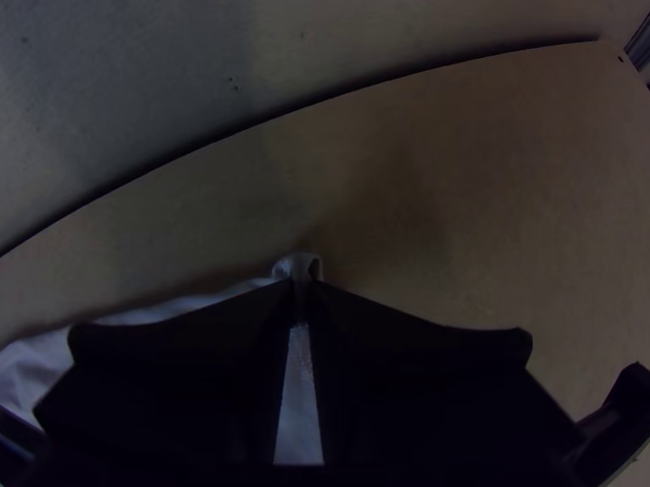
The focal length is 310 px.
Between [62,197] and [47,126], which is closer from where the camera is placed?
[47,126]

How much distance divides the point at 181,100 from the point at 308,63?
0.059m

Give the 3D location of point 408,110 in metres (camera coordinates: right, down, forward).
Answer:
(0.038, -0.058, 0.126)

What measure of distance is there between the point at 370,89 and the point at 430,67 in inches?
1.87

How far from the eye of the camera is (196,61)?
98 mm

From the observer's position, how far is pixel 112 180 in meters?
0.140

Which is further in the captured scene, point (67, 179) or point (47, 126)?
point (67, 179)

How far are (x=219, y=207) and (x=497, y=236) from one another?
0.386ft

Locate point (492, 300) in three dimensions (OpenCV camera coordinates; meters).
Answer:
(0.068, 0.025, 0.113)

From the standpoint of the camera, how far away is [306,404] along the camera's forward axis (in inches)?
4.21

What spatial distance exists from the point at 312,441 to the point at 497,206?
12.1 centimetres

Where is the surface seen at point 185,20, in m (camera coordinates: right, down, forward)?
(-0.047, -0.076, 0.078)

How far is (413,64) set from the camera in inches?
5.46

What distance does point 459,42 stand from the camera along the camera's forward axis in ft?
0.422

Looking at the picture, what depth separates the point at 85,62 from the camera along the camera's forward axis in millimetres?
73

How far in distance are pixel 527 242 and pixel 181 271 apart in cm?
15.0

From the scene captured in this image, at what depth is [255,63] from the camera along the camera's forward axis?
0.111 metres

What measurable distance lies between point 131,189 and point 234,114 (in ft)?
0.210

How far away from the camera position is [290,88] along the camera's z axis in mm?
132

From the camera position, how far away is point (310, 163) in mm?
125
